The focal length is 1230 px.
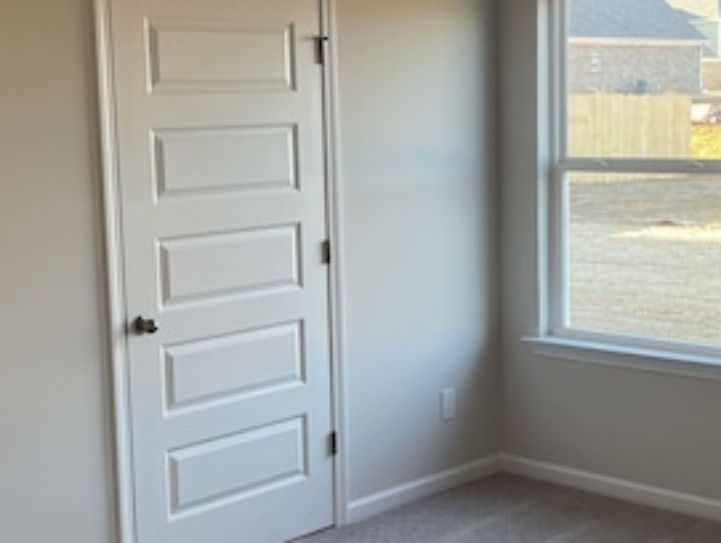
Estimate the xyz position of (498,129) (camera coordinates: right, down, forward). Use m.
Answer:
(0.56, -0.58, 4.96)

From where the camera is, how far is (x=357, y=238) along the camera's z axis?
4.48 meters

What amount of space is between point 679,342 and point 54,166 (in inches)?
93.2

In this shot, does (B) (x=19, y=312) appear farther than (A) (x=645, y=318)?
No

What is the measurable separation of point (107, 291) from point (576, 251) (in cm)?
197

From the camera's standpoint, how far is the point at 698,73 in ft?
14.4

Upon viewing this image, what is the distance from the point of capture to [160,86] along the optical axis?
382cm

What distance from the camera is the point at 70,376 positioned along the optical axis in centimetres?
370

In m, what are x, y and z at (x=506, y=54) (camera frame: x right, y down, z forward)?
(0.59, -0.87, 4.91)

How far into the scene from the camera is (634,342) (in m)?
4.70

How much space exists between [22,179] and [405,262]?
1619mm

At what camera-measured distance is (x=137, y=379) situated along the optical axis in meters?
3.86

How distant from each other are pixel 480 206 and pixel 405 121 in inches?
22.0

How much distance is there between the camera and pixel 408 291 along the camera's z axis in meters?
4.69

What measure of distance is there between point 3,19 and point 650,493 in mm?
2856

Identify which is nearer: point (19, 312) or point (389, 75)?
point (19, 312)

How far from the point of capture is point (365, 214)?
4.50 metres

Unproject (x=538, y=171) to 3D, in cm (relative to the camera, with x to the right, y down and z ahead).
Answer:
(71, -40, 487)

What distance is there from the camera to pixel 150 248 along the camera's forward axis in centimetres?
385

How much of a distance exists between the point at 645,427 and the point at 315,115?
1.71 meters
